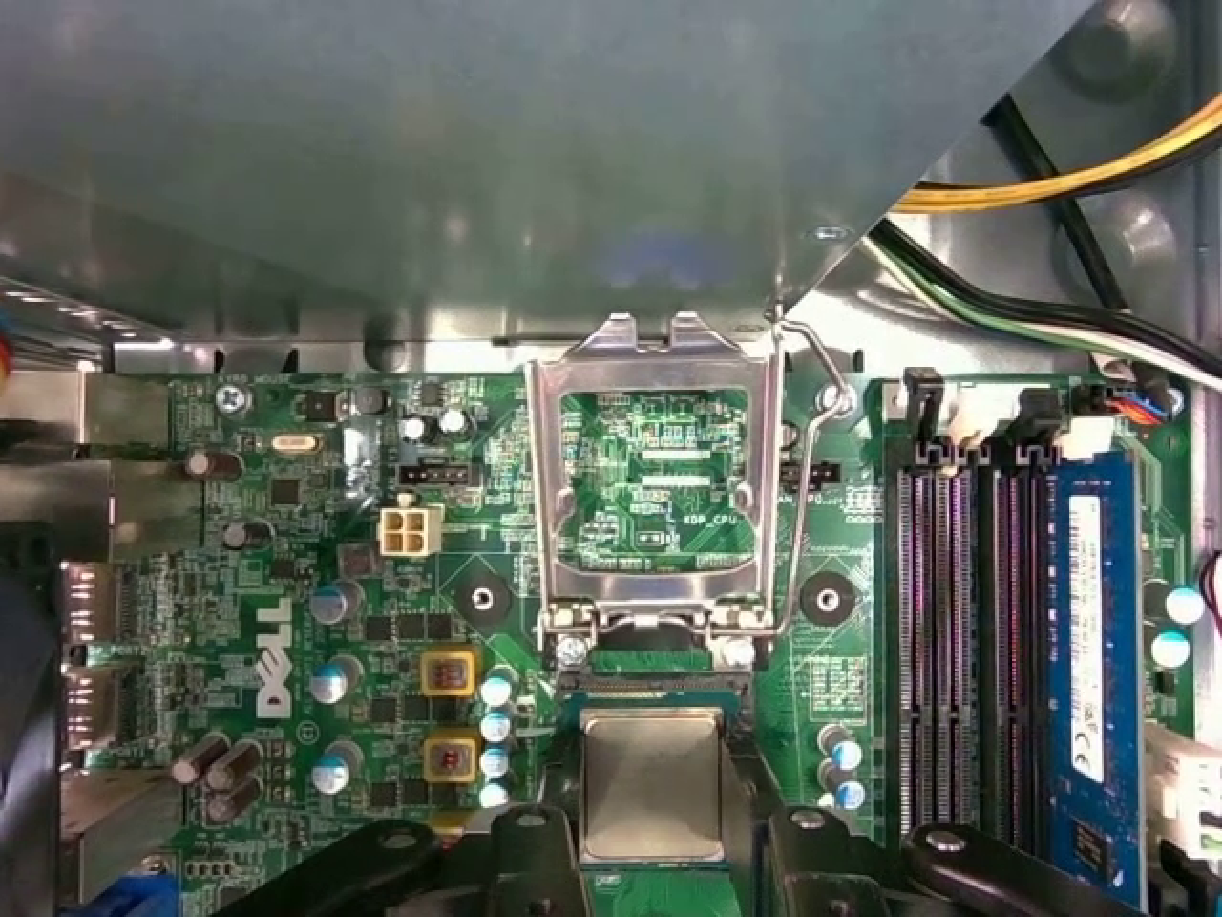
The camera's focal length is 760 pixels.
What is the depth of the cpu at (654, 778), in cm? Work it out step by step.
Physical size ≈ 3.2 cm
Edges: (654, 707), (654, 864)
Size in pixels = 864 - 707 = 157 px
Depth = focal length · physical size / size in pixels = 760 · 3.2 / 157 = 15.5 cm
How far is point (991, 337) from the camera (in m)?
0.17
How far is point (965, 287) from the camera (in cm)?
15.6
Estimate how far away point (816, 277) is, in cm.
12.1
